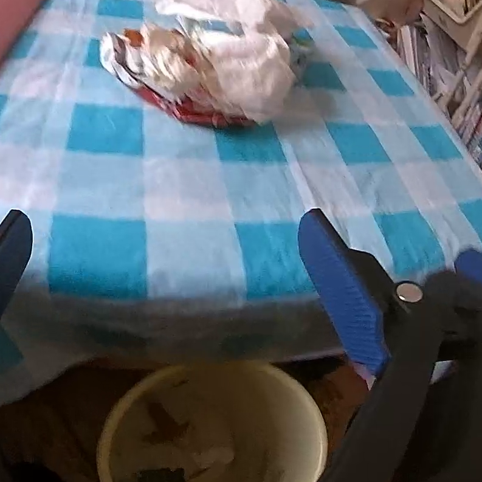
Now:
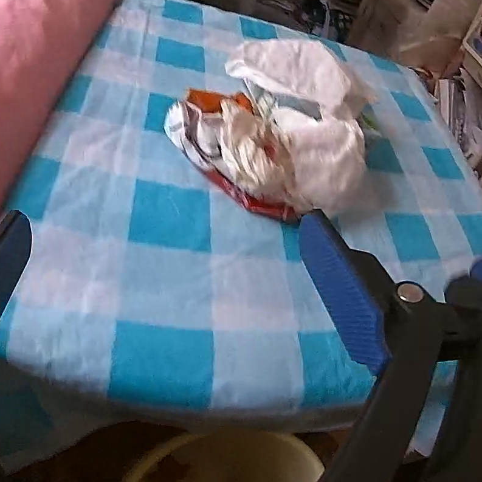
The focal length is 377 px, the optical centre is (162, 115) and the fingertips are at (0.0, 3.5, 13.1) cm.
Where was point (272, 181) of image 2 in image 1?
[187, 79]
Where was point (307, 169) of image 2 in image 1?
[230, 76]
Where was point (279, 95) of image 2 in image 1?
[205, 21]
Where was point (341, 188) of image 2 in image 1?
[267, 92]
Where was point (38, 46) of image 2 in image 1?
out of view
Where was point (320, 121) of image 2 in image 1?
[242, 37]
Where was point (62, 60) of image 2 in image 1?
[11, 20]
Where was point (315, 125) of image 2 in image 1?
[237, 40]
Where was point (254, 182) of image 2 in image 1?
[170, 80]
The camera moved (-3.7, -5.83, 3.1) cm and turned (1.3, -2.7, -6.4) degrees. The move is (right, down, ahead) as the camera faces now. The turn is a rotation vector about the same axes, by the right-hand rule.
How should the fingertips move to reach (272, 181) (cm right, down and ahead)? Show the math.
Match in image 1: (187, 79)
Lens distortion: small
Corrected for the turn = (187, 79) rotated by (-1.3, 2.7, 6.4) degrees = (208, 91)
Shift in y = 91 - 181 = -90 px
Pixels from centre = 91 - 115 = -24 px
Depth = (focal length * move down - pixels from centre * move ahead) / shift = (377 * (-5.83) - (-24) * 3.1) / (-90) = (-2197.91 - (-74.4)) / (-90) = -2123.51 / (-90) = 23.6 cm
Right of the camera ≈ 7.2 cm
Down from the camera ≈ 4.3 cm
Offset = (right, down, depth) - fingertips = (7.2, 4.3, 23.6) - (0.0, 3.5, 13.1) = (7.2, 0.8, 10.5) cm
Between the fingers? no
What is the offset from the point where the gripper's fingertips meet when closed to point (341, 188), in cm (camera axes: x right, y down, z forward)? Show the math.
Match in image 1: (267, 92)
Lens distortion: too large to triangulate
Estimated depth ≈ 26.2 cm
Right of the camera ≈ 13.7 cm
Down from the camera ≈ 5.6 cm
Offset = (right, down, depth) - fingertips = (13.7, 5.6, 26.2) - (0.0, 3.5, 13.1) = (13.7, 2.1, 13.1) cm
Between the fingers? no
